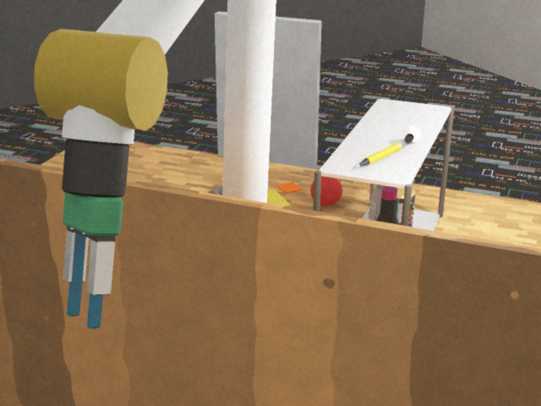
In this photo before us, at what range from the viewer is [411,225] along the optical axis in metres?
1.861

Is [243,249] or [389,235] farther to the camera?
[243,249]

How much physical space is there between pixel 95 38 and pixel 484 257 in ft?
1.853

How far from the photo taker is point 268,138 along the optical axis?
1.411 meters

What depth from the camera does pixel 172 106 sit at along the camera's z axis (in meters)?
4.799

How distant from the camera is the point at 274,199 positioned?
199.9 cm

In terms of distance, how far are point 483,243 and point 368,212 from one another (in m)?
0.877

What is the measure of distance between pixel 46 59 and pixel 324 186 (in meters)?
1.169

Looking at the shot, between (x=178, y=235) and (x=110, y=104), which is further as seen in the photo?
(x=178, y=235)

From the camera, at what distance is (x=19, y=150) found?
13.666 feet

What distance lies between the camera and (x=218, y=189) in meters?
1.918

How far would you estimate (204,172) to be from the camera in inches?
87.65

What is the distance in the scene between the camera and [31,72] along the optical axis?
4760 mm

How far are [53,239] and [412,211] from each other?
2.792 ft

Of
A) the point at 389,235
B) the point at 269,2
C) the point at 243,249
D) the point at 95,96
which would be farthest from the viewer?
the point at 269,2

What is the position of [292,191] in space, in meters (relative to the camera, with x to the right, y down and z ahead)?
(0.056, -0.030, 2.113)

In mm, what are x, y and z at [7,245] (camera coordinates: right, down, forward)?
(-446, 72, 1374)

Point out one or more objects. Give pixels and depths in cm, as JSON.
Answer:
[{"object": "marker", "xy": [380, 155], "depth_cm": 156.8}]
